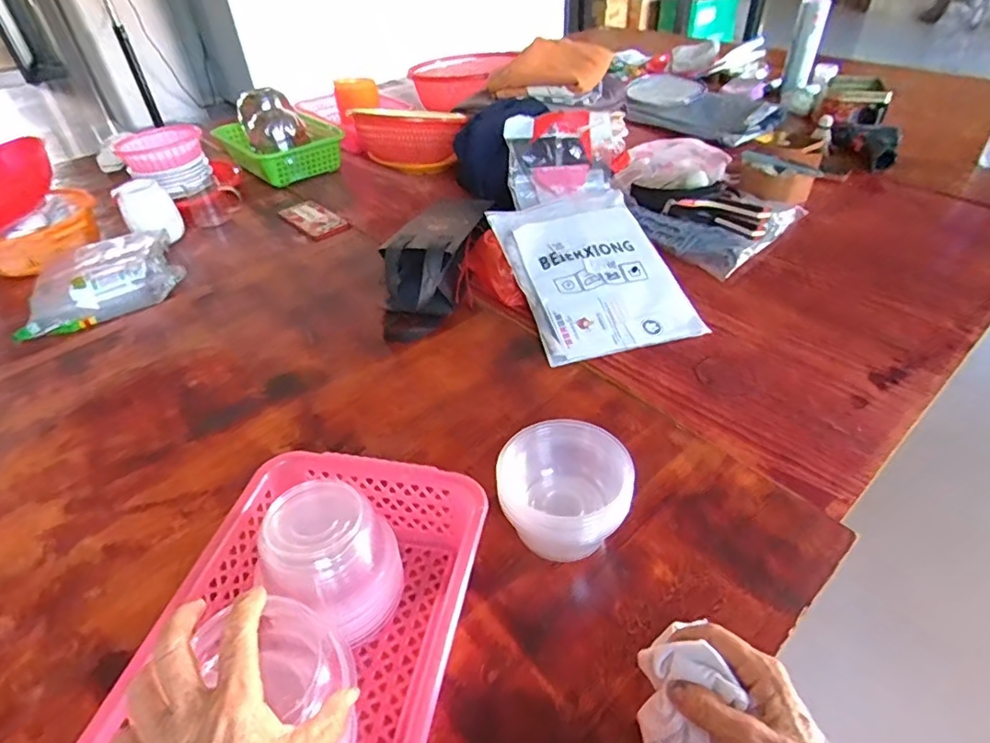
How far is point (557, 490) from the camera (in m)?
0.47
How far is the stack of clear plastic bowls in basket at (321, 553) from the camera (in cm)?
47.4
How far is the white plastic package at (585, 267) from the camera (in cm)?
83.9
